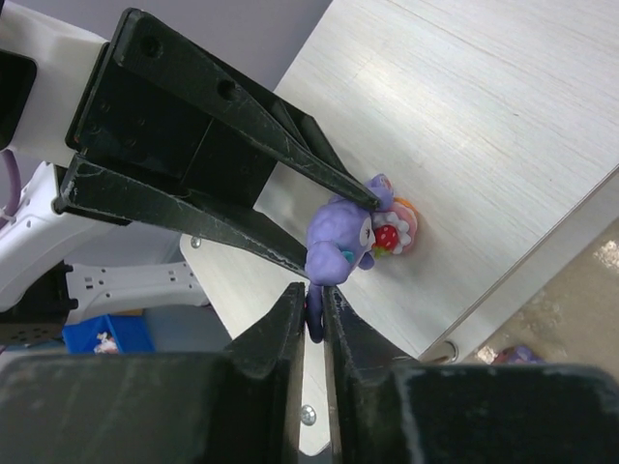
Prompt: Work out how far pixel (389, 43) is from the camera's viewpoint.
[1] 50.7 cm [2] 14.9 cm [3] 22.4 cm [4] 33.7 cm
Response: [3] 22.4 cm

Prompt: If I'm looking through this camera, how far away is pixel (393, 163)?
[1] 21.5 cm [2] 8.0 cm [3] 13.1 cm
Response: [1] 21.5 cm

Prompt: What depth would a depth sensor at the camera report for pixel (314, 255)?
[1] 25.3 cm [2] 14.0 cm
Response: [2] 14.0 cm

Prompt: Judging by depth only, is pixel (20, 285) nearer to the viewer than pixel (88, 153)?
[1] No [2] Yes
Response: [1] No

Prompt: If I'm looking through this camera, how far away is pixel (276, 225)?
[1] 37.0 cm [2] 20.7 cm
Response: [2] 20.7 cm

